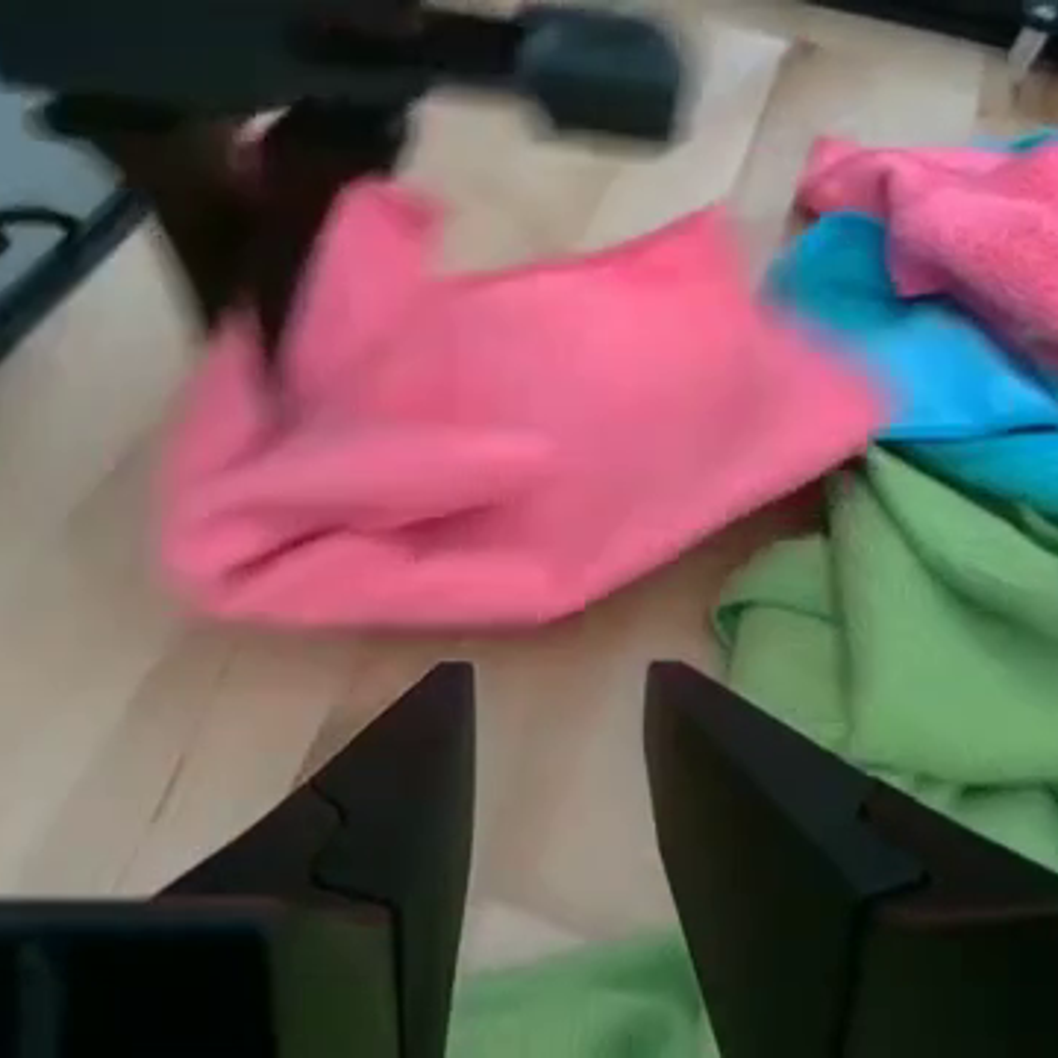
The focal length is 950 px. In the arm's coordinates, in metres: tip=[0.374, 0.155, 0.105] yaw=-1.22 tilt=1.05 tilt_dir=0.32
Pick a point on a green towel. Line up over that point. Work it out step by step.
Green towel: at (1056, 674)
Going straight down, the gripper lands at: (500, 963)
Error right in the image ≈ 0.115 m
Error up in the image ≈ 0.049 m
Image right, in the arm's axes = (cos(yaw), sin(yaw)) = (cos(-1.22), sin(-1.22)) = (0.344, -0.939)
Image up, in the arm's axes = (-sin(yaw), cos(yaw)) = (0.939, 0.344)
Move = error right · image right + error up · image up = 0.115 · (0.344, -0.939) + 0.049 · (0.939, 0.344) = (0.086, -0.091) m
Goal = tip + move = (0.374, 0.155) + (0.086, -0.091) = (0.460, 0.064) m
Distance to move = √(0.086² + (-0.091)²) = 0.125 m
Lined up to begin with (within 0.02 m)? 0.125 ≥ 0.02, so no
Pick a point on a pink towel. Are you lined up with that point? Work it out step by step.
Pink towel: at (533, 421)
Going straight down, the gripper lands at: (500, 963)
Error right in the image ≈ 0.006 m
Error up in the image ≈ 0.118 m
Image right, in the arm's axes = (cos(yaw), sin(yaw)) = (cos(-1.22), sin(-1.22)) = (0.344, -0.939)
Image up, in the arm's axes = (-sin(yaw), cos(yaw)) = (0.939, 0.344)
Move = error right · image right + error up · image up = 0.006 · (0.344, -0.939) + 0.118 · (0.939, 0.344) = (0.113, 0.035) m
Goal = tip + move = (0.374, 0.155) + (0.113, 0.035) = (0.487, 0.190) m
Distance to move = √(0.113² + 0.035²) = 0.118 m
Lined up (within 0.02 m)? 0.118 ≥ 0.02, so no
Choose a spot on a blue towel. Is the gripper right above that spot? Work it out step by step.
Blue towel: at (997, 424)
Going straight down, the gripper lands at: (500, 963)
Error right in the image ≈ 0.138 m
Error up in the image ≈ 0.139 m
Image right, in the arm's axes = (cos(yaw), sin(yaw)) = (cos(-1.22), sin(-1.22)) = (0.344, -0.939)
Image up, in the arm's axes = (-sin(yaw), cos(yaw)) = (0.939, 0.344)
Move = error right · image right + error up · image up = 0.138 · (0.344, -0.939) + 0.139 · (0.939, 0.344) = (0.178, -0.082) m
Goal = tip + move = (0.374, 0.155) + (0.178, -0.082) = (0.552, 0.073) m
Distance to move = √(0.178² + (-0.082)²) = 0.196 m
Lined up (within 0.02 m)? 0.196 ≥ 0.02, so no
